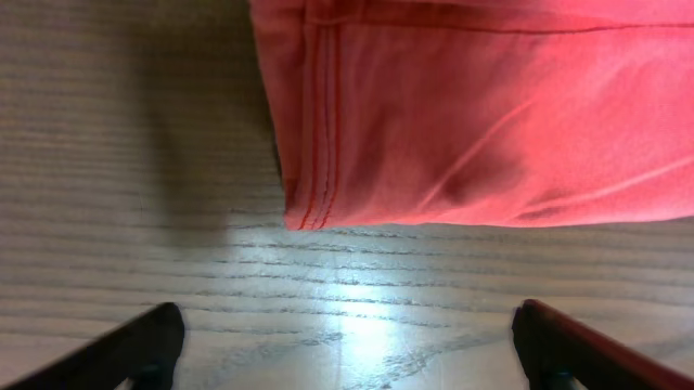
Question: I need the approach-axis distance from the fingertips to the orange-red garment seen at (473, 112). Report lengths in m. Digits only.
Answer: 0.052

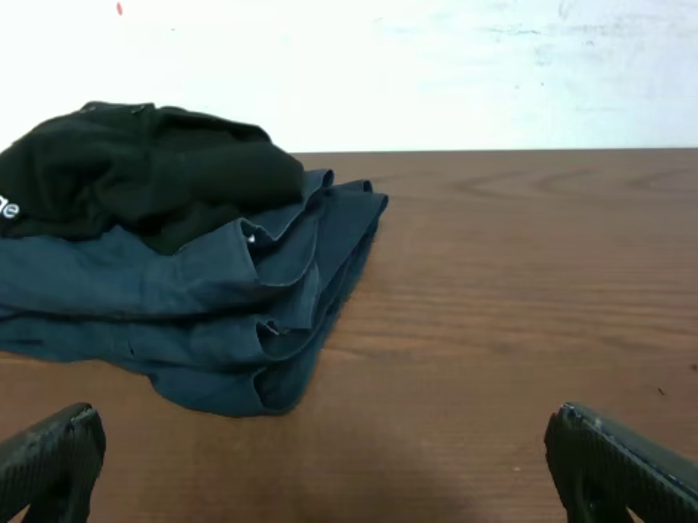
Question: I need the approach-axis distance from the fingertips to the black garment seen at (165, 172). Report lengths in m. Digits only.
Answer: 0.223

